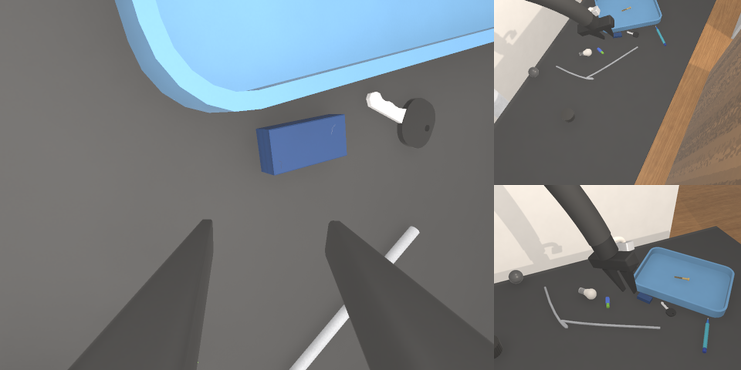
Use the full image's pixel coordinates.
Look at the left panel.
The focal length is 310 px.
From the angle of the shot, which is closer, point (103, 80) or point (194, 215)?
point (103, 80)

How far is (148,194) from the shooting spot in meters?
0.12

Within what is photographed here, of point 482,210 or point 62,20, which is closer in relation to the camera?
point 62,20

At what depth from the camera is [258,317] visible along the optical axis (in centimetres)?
15.1

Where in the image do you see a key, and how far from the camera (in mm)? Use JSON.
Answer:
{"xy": [407, 119], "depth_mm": 168}

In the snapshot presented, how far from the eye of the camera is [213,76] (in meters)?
0.12

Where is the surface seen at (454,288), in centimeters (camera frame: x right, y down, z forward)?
(15.3, 7.6, 22.9)

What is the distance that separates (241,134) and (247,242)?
4.8cm

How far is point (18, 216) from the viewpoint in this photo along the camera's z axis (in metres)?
0.10

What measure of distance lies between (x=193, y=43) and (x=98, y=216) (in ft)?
0.23

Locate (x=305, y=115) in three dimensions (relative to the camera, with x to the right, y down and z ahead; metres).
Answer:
(0.027, -0.031, 0.142)

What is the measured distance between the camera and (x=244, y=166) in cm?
13.2

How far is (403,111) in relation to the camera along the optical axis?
0.17 meters

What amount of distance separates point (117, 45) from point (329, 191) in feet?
0.37

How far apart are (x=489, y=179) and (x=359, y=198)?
5.03 inches

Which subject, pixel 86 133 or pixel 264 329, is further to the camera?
pixel 264 329

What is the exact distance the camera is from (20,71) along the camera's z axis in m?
0.09

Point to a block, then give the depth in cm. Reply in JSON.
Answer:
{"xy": [301, 143], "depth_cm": 12.9}

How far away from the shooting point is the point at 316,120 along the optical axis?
131 millimetres
